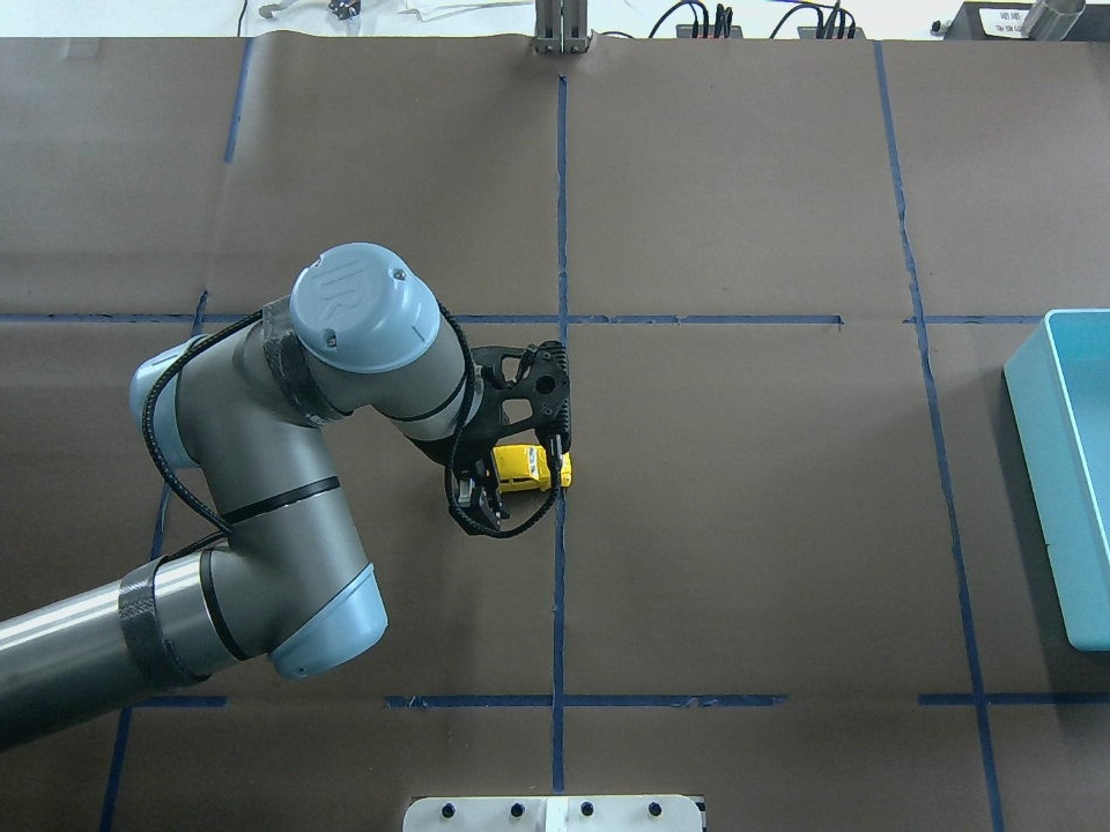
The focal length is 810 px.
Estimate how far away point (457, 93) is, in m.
1.012
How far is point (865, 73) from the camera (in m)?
1.025
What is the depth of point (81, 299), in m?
0.899
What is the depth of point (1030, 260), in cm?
93.2
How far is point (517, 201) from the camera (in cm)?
95.3
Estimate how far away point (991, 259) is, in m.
0.932
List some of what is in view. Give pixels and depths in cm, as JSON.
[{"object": "aluminium frame post", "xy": [561, 27], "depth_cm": 99.0}]
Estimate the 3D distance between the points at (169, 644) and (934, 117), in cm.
99.1
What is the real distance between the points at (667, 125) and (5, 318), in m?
0.788
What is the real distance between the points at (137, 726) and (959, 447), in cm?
85.0
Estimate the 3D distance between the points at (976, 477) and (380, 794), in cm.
66.0
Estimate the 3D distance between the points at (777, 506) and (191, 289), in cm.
68.2
